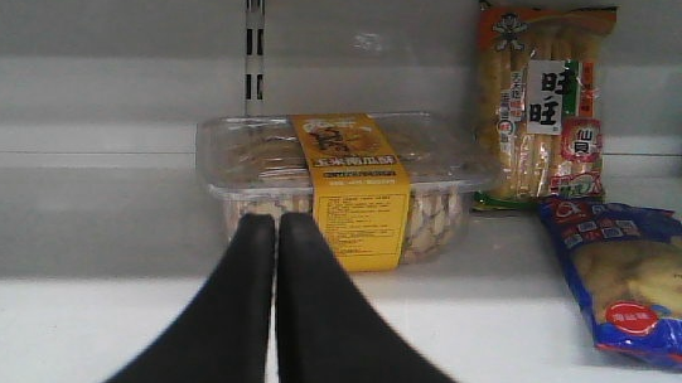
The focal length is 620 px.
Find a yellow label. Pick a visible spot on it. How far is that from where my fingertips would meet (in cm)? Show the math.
Where the fingertips would meet: at (279, 259), depth ≈ 12.0 cm
Yellow label: at (361, 183), depth ≈ 46.0 cm
Ahead = object depth - fingertip depth = 46.0 - 12.0 = 34.0 cm
Right of the fingertips ≈ 6.1 cm
Down from the fingertips ≈ 2.8 cm
Straight-line distance = √(ahead² + right² + down²) = √(34.0² + 6.1² + 2.8²) = 34.7 cm
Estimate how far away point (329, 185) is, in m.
0.457
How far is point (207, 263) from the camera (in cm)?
52.2
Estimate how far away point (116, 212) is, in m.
0.601
